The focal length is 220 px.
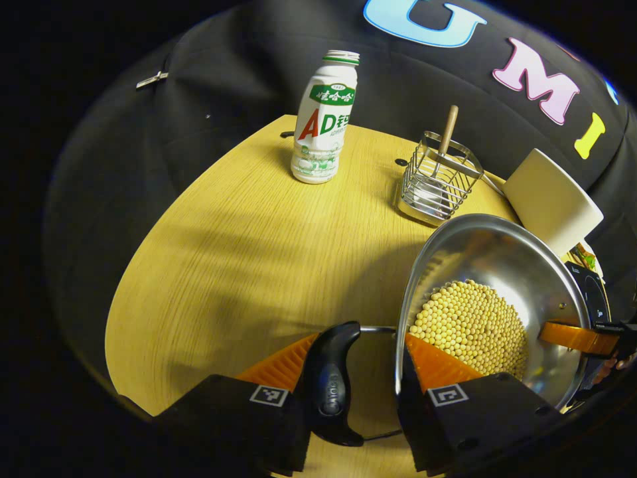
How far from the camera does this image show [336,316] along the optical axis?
165mm

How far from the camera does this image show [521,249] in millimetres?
167

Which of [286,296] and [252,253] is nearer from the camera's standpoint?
[286,296]

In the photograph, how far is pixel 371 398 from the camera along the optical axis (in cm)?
11.8

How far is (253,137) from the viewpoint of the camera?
348 mm

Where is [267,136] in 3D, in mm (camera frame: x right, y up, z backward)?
(-105, 215, -355)

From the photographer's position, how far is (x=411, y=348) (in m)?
0.101

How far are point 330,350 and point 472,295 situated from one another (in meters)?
0.177

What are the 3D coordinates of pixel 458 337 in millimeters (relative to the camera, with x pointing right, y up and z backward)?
(125, -106, -149)

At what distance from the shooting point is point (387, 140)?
0.422 m

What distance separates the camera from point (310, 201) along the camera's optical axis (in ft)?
0.825

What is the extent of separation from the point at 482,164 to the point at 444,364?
735 millimetres

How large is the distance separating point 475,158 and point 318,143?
195 millimetres

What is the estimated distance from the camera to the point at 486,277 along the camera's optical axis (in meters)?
0.191

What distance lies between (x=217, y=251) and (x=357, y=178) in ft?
0.711

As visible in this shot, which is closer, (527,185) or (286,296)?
(286,296)

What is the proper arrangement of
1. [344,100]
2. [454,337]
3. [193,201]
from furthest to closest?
[193,201] > [344,100] > [454,337]

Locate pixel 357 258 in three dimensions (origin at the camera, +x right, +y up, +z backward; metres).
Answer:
(0.038, -0.022, -0.206)

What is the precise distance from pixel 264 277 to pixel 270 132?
1.098ft

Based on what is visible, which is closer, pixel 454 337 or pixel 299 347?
pixel 299 347

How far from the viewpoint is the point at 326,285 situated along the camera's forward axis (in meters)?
0.183

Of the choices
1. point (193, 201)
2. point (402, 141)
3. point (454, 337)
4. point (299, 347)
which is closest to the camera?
point (299, 347)

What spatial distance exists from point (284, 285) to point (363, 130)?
447mm
